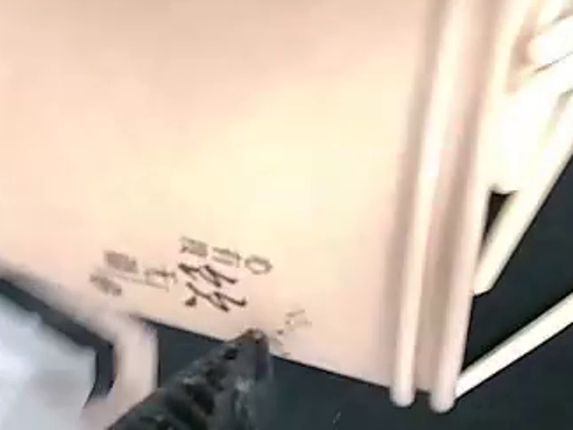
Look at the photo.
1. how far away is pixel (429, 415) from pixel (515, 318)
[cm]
~3.6 cm
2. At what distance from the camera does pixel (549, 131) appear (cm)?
~16.9 cm
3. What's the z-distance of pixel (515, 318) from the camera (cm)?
~19.1 cm
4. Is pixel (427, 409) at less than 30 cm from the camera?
yes
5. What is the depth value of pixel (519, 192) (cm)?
~17.6 cm
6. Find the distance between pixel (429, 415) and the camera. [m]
~0.205 m
